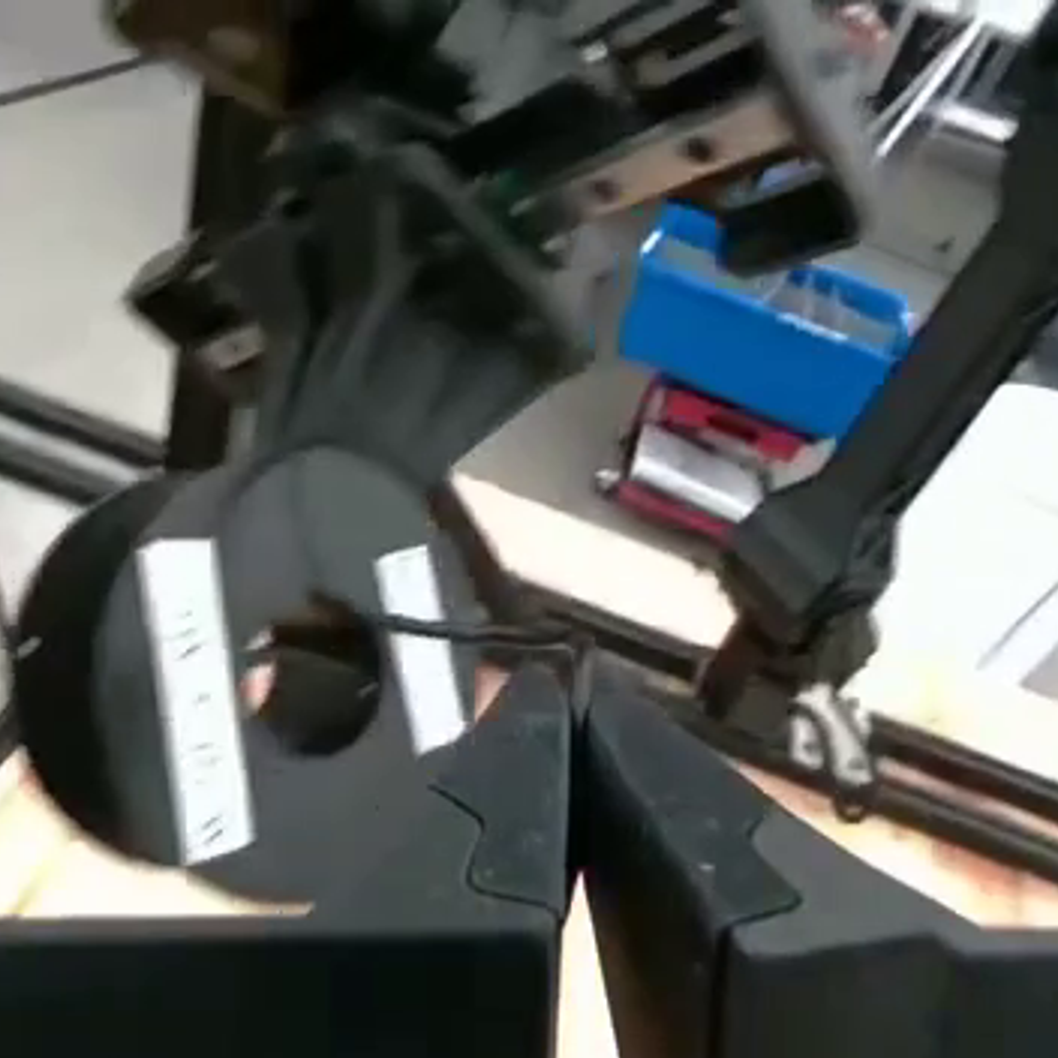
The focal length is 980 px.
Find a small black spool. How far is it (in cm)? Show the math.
Location: (299, 515)
Opposite edges: (16, 673), (473, 673)
Size in the image = 473 − 16 = 457 px
True size ≈ 7.0 cm
Distance = focal length × true size / size in the image = 980 × 7.0 / 457 = 15.0 cm
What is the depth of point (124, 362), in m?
2.074
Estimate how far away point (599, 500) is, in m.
2.167
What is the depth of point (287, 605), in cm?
13.8
